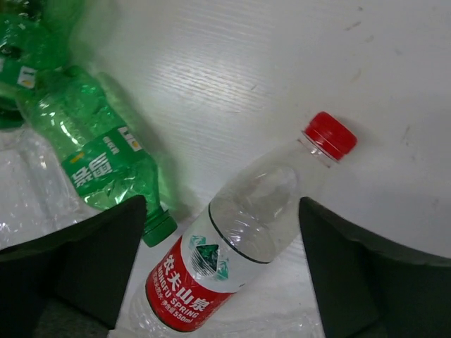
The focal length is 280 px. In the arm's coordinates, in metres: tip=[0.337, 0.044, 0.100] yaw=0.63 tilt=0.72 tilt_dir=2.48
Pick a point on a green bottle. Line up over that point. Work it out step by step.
Green bottle: pixel (108, 168)
Going straight down, the gripper lands at: (250, 171)
Gap right in the image ≈ -0.099 m
Gap up in the image ≈ 0.007 m
Image right, in the arm's axes = (cos(yaw), sin(yaw)) = (cos(0.63), sin(0.63)) = (0.808, 0.589)
Image up, in the arm's axes = (-sin(yaw), cos(yaw)) = (-0.589, 0.808)
Move = gap right × image right + gap up × image up = -0.099 × (0.808, 0.589) + 0.007 × (-0.589, 0.808) = (-0.084, -0.053) m
Goal = tip + move = (0.337, 0.044) + (-0.084, -0.053) = (0.253, -0.009) m
Distance to move = √((-0.084)² + (-0.053)²) = 0.099 m
Lined up before moving (within 0.02 m)? 0.099 ≥ 0.02, so no
